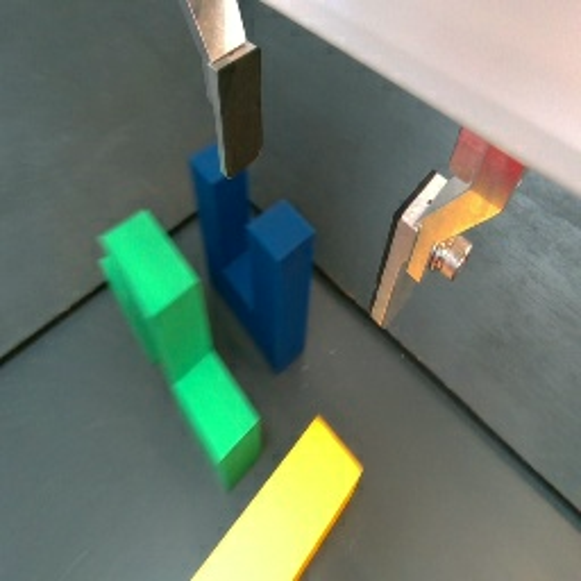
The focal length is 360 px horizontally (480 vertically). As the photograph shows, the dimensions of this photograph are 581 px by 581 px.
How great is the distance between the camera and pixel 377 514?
0.769ft

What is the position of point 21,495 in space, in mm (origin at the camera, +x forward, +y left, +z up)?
(235, 175, -102)

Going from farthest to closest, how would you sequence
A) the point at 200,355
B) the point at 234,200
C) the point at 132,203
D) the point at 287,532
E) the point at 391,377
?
1. the point at 132,203
2. the point at 391,377
3. the point at 234,200
4. the point at 200,355
5. the point at 287,532

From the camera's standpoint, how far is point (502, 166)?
8.4 cm

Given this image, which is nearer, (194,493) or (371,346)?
(194,493)

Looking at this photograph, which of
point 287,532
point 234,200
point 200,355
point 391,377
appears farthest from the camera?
point 391,377

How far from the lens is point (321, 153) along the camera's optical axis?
0.33 m

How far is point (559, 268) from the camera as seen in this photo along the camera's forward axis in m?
0.24

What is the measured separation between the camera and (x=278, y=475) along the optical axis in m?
0.21

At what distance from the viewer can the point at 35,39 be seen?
11.15 inches

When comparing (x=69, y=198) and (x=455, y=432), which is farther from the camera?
(x=69, y=198)

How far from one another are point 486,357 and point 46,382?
13.20 inches

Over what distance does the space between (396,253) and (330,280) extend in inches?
8.60

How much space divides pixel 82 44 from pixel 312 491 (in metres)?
0.33

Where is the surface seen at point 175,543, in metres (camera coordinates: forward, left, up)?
(0.224, 0.068, -0.119)

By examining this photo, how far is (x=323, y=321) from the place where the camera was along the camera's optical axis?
0.31 m

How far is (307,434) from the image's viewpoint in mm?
221

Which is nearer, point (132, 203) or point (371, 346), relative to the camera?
point (371, 346)

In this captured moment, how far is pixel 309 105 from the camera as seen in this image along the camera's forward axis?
1.103 ft

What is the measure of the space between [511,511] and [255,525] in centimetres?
17.4

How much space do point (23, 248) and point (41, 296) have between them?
0.03 meters

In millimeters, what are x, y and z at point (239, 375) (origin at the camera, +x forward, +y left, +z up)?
(283, 35, -49)

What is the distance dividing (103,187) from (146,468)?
18.9 centimetres
